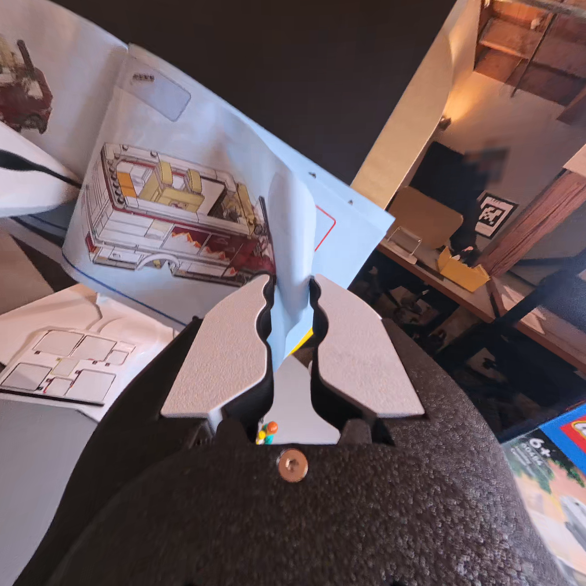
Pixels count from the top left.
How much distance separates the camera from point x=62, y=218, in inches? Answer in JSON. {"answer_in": 6.4}
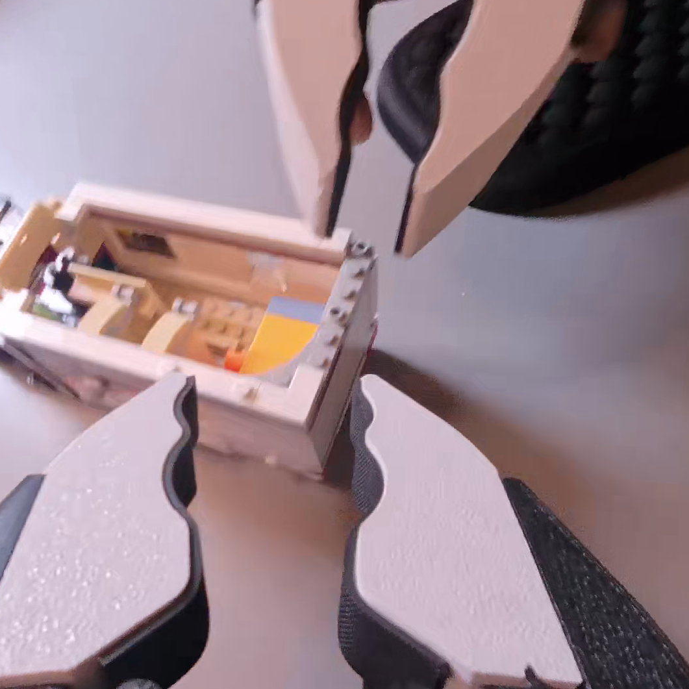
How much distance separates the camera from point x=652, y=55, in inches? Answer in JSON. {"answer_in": 10.5}
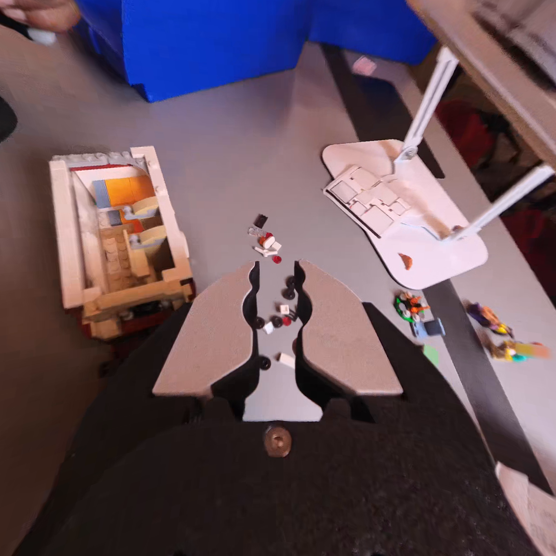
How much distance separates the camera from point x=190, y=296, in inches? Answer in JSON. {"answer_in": 6.0}
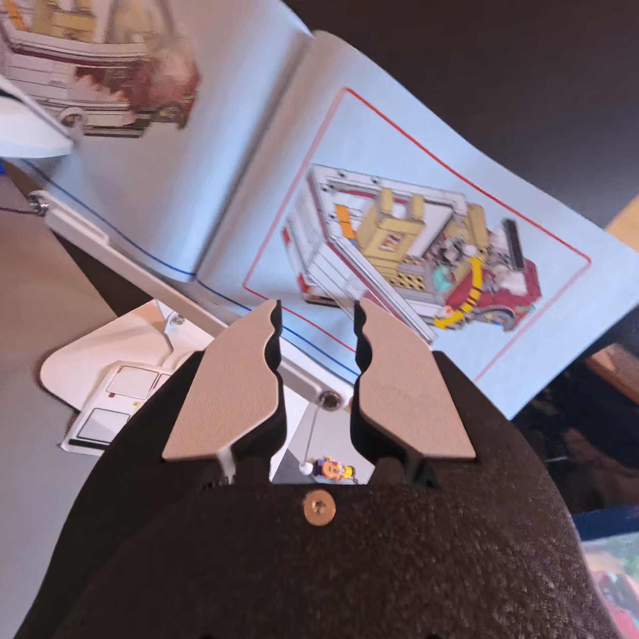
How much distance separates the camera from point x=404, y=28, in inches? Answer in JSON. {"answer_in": 4.0}
